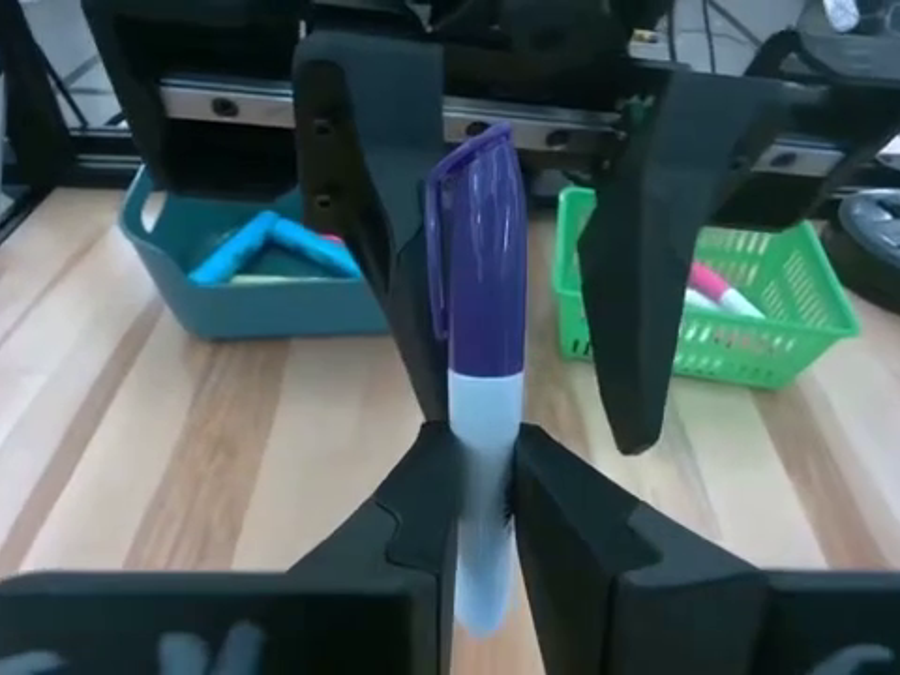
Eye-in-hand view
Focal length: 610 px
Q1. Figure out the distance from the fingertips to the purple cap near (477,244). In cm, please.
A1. Close to 3.8 cm.

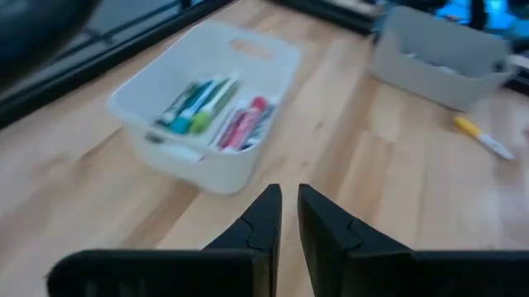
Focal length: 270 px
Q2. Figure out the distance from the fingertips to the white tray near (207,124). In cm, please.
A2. Close to 23.9 cm.

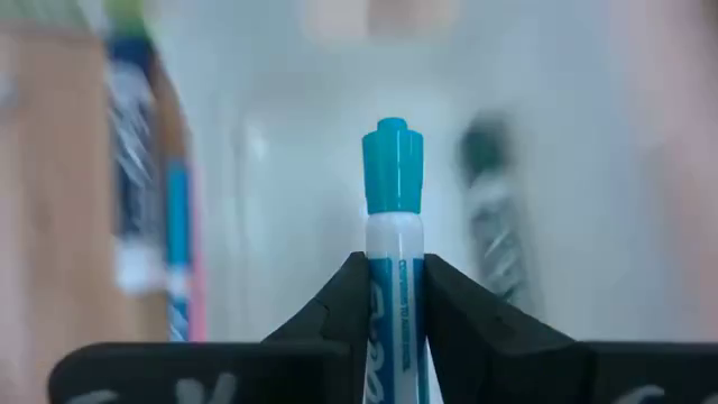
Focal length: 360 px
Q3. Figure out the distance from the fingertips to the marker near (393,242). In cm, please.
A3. Close to 2.0 cm.

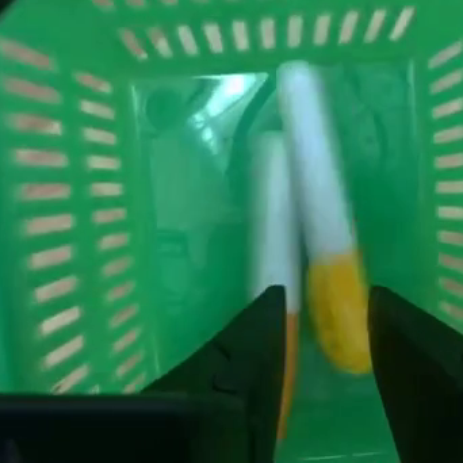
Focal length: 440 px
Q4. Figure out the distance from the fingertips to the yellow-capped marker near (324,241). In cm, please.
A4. Close to 1.7 cm.

